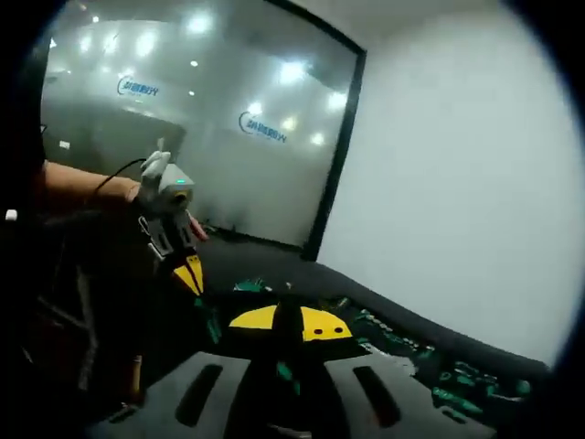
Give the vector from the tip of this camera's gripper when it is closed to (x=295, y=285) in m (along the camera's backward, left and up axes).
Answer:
(-0.393, -0.003, -0.133)

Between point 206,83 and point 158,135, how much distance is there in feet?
1.024

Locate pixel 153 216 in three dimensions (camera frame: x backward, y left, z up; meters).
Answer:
(-0.219, 0.189, 0.003)

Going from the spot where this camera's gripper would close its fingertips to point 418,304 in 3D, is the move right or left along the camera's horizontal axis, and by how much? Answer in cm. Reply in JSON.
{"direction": "right", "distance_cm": 40.9}

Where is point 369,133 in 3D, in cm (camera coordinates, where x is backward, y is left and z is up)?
(-86.8, -40.7, 43.9)

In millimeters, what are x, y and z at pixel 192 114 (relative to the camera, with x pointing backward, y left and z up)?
(-659, 414, 439)

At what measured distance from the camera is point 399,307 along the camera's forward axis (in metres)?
0.503

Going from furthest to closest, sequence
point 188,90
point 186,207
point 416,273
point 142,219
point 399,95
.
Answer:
point 399,95, point 188,90, point 416,273, point 186,207, point 142,219

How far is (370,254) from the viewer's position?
0.724m

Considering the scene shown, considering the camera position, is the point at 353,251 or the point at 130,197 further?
the point at 353,251

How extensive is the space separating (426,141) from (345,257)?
2.009ft

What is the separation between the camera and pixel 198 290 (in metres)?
0.236

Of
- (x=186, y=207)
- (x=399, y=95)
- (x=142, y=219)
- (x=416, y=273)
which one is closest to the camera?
(x=142, y=219)

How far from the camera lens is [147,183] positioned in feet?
0.660

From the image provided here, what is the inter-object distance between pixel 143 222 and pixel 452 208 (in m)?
0.772

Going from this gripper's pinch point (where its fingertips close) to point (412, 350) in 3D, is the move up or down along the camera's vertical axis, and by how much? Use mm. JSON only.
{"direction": "down", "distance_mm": 152}

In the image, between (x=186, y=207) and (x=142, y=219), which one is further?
(x=186, y=207)

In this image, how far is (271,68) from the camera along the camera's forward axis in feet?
2.505

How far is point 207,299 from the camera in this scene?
240 mm

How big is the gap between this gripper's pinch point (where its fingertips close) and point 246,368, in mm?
83

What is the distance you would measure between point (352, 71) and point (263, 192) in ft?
3.416

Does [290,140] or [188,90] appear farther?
[290,140]

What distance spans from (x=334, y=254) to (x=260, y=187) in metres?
0.468

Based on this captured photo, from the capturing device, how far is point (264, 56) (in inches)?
28.90

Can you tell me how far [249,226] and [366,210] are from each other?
1.707 ft

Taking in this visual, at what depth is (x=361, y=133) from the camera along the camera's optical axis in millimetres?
919

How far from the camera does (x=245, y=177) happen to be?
816 millimetres
